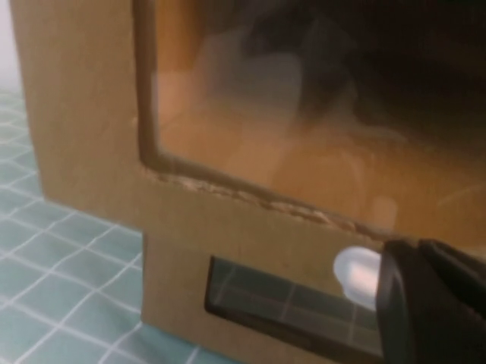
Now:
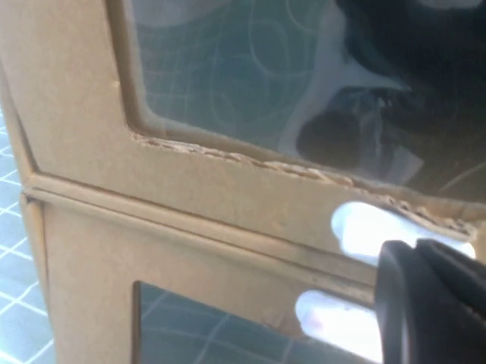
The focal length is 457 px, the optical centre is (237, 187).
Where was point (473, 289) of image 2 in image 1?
on the gripper
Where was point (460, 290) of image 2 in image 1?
on the gripper
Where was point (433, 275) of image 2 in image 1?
on the gripper
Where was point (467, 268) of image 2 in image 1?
on the gripper
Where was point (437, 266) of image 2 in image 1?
on the gripper
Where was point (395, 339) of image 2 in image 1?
on the gripper
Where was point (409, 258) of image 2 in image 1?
on the gripper
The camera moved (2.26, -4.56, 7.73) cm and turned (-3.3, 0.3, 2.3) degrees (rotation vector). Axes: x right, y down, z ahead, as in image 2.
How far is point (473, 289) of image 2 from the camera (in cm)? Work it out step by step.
Match in image 1: it moves with the camera, so can't triangulate
Depth by eye ~ 7.6 cm
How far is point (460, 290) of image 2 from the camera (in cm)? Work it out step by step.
Match in image 1: it moves with the camera, so can't triangulate
Depth by eye ~ 7.5 cm
